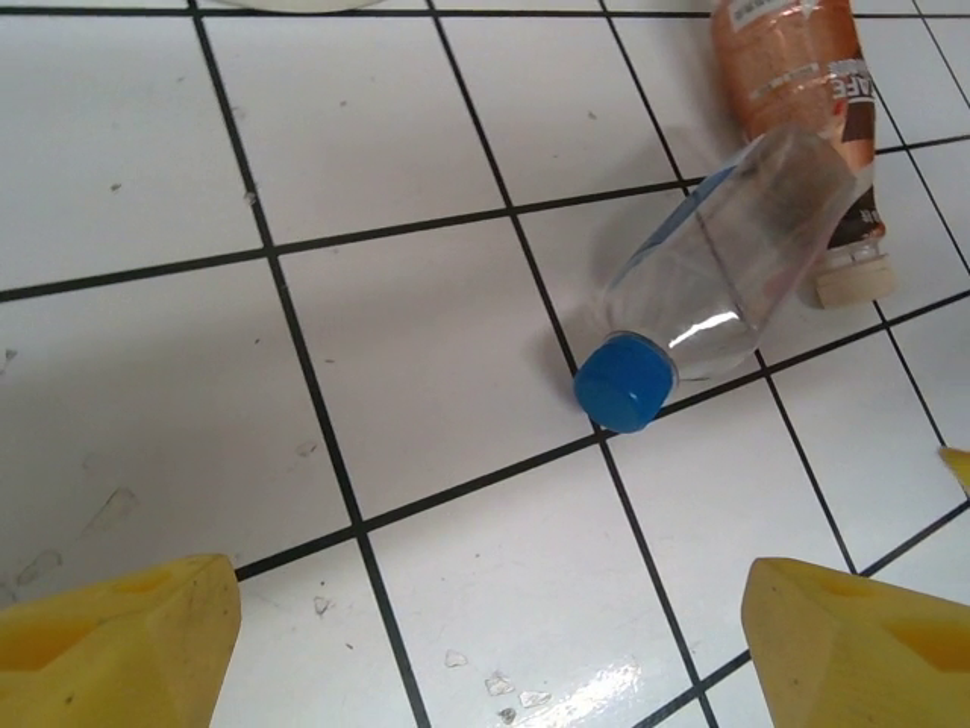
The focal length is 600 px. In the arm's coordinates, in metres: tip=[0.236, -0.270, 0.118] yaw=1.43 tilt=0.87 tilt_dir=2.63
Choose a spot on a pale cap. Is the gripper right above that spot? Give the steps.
Pale cap: at (855, 282)
Going straight down, the gripper lands at: (352, 579)
Gap right in the picture ≈ 0.226 m
Gap up in the picture ≈ 0.134 m
Picture right, in the arm's axes = (cos(yaw), sin(yaw)) = (cos(1.43), sin(1.43)) = (0.140, 0.990)
Picture up, in the arm's axes = (-sin(yaw), cos(yaw)) = (-0.990, 0.140)
Move = gap right × picture right + gap up × picture up = 0.226 × (0.140, 0.990) + 0.134 × (-0.990, 0.140) = (-0.101, 0.242) m
Goal = tip + move = (0.236, -0.270) + (-0.101, 0.242) = (0.135, -0.028) m
Distance to move = √((-0.101)² + 0.242²) = 0.262 m
Lined up (within 0.02 m)? 0.262 ≥ 0.02, so no
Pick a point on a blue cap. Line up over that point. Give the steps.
Blue cap: at (625, 382)
Going straight down, the gripper lands at: (352, 579)
Gap right in the picture ≈ 0.078 m
Gap up in the picture ≈ 0.063 m
Picture right, in the arm's axes = (cos(yaw), sin(yaw)) = (cos(1.43), sin(1.43)) = (0.140, 0.990)
Picture up, in the arm's axes = (-sin(yaw), cos(yaw)) = (-0.990, 0.140)
Move = gap right × picture right + gap up × picture up = 0.078 × (0.140, 0.990) + 0.063 × (-0.990, 0.140) = (-0.051, 0.086) m
Goal = tip + move = (0.236, -0.270) + (-0.051, 0.086) = (0.185, -0.184) m
Distance to move = √((-0.051)² + 0.086²) = 0.100 m
Lined up before the move (within 0.02 m)? 0.100 ≥ 0.02, so no
